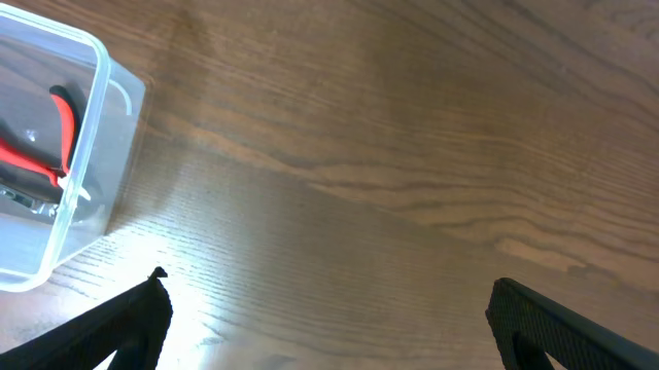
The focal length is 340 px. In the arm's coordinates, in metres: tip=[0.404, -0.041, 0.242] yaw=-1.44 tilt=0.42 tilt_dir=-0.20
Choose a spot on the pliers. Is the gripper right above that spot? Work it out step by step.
Pliers: pixel (31, 164)
Spot straight below the gripper: (291, 209)
Error right in the image ~ -0.238 m
Error up in the image ~ 0.043 m
Image right, in the arm's axes = (cos(yaw), sin(yaw)) = (cos(-1.44), sin(-1.44)) = (0.130, -0.991)
Image up, in the arm's axes = (-sin(yaw), cos(yaw)) = (0.991, 0.130)
Move = error right * image right + error up * image up = -0.238 * (0.130, -0.991) + 0.043 * (0.991, 0.130) = (0.012, 0.241) m
New position = tip + move = (0.404, -0.041) + (0.012, 0.241) = (0.416, 0.200) m
Distance to move = sqrt(0.012**2 + 0.241**2) = 0.241 m
Lined up (within 0.02 m)? 0.241 >= 0.02, so no
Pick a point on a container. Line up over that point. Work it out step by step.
Container: pixel (54, 56)
Spot straight below the gripper: (291, 209)
Error right in the image ~ -0.220 m
Error up in the image ~ 0.145 m
Image right, in the arm's axes = (cos(yaw), sin(yaw)) = (cos(-1.44), sin(-1.44)) = (0.130, -0.991)
Image up, in the arm's axes = (-sin(yaw), cos(yaw)) = (0.991, 0.130)
Move = error right * image right + error up * image up = -0.220 * (0.130, -0.991) + 0.145 * (0.991, 0.130) = (0.115, 0.237) m
New position = tip + move = (0.404, -0.041) + (0.115, 0.237) = (0.519, 0.196) m
Distance to move = sqrt(0.115**2 + 0.237**2) = 0.263 m
Lined up before the move (within 0.02 m)? 0.263 >= 0.02, so no
